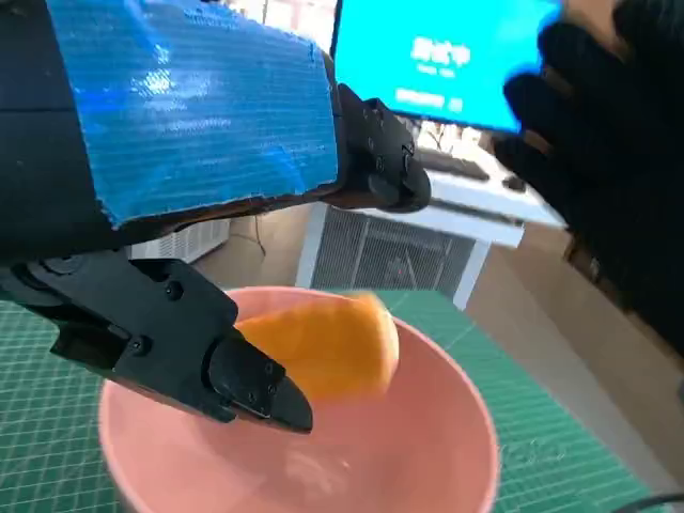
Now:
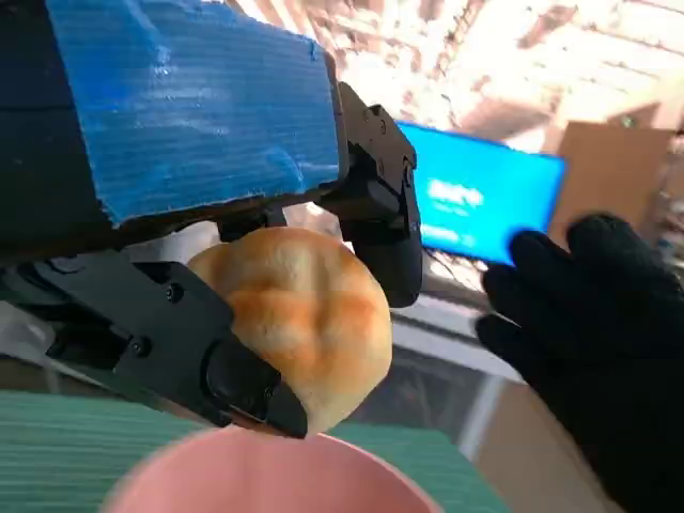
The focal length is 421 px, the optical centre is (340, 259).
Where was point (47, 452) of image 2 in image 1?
[52, 336]
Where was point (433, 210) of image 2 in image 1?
[417, 72]
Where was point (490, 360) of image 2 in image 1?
[478, 226]
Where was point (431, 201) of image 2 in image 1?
[414, 63]
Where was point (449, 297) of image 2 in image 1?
[436, 167]
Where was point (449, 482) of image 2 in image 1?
[446, 331]
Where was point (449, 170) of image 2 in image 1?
[432, 24]
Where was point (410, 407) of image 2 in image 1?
[402, 278]
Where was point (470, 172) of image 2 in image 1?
[456, 24]
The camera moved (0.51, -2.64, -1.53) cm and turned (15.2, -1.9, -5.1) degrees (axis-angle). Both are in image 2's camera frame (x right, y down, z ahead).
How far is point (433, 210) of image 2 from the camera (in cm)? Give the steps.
Same point in image 1: (417, 72)
Lens distortion: small
Corrected for the turn = (417, 72) rotated by (-15.2, 1.9, 5.1) degrees = (436, 201)
Parallax in y = 201 - 210 = -9 px, too small to triangulate
Depth ≈ 122.9 cm
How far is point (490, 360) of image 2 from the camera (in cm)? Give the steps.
Same point in image 1: (478, 226)
Lens distortion: small
Corrected for the turn = (478, 226) rotated by (-15.2, 1.9, 5.1) degrees = (494, 352)
Parallax in y = 352 - 360 = -8 px, too small to triangulate
Depth ≈ 112.0 cm
